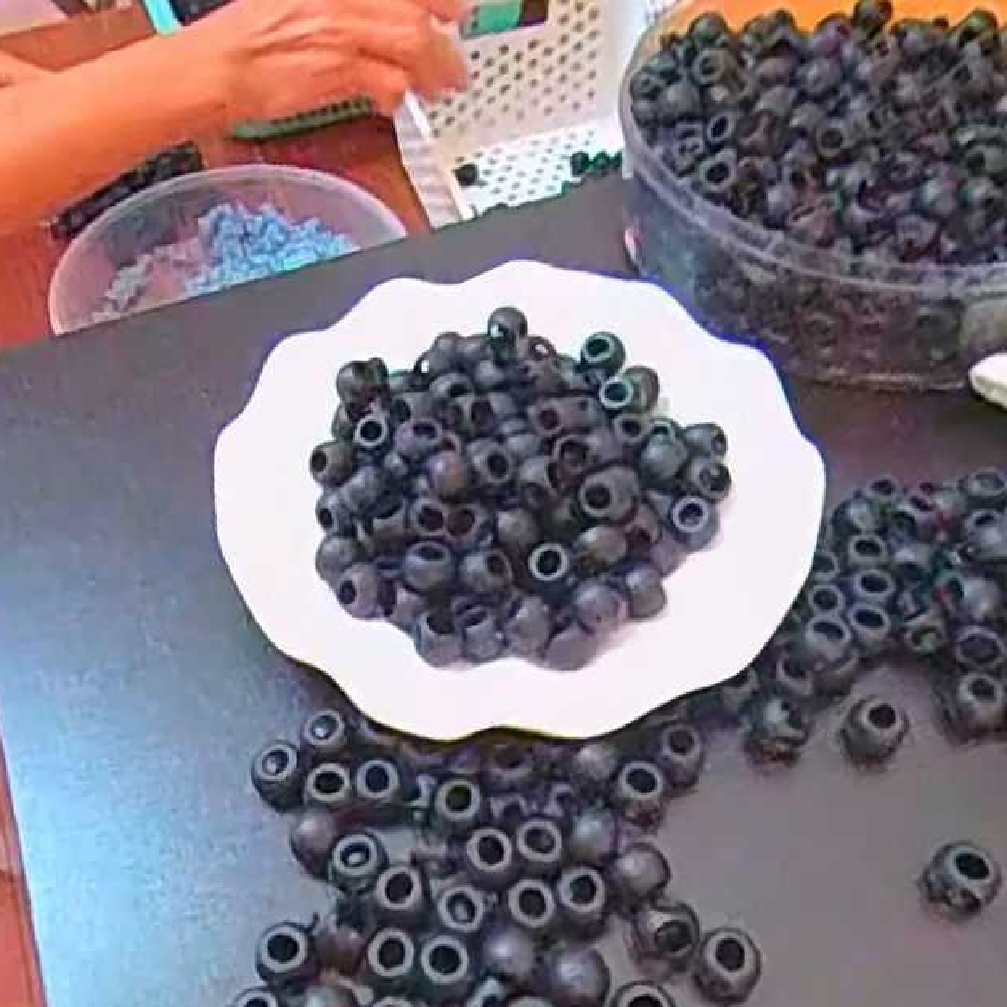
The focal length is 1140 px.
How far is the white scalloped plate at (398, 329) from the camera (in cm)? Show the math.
Endpoints: (212, 498), (824, 498)
True size ≈ 19.3 cm
Apparent size = 824 - 212 = 612 px
Distance = focal length · true size / apparent size = 1140 · 19.3 / 612 = 36.0 cm
